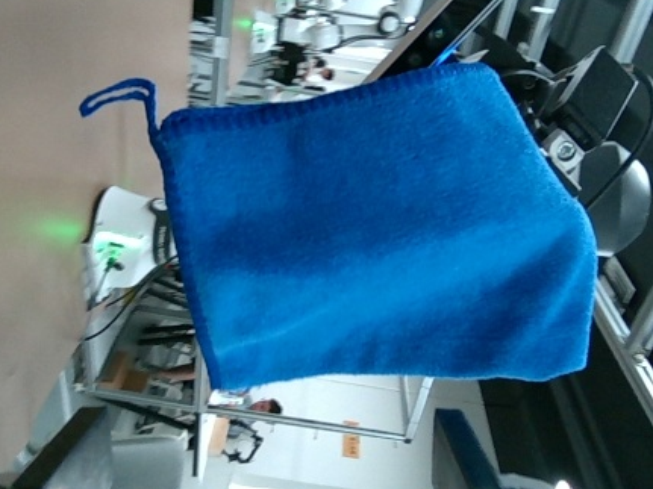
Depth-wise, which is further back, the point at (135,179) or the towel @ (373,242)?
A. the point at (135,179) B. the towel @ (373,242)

A

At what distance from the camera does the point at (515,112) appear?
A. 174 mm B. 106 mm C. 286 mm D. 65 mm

C

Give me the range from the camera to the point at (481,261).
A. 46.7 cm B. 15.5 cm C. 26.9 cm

C

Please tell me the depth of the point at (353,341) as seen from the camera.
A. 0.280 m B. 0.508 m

A

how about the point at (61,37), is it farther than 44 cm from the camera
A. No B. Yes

B

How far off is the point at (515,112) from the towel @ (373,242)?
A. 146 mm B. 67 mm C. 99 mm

C

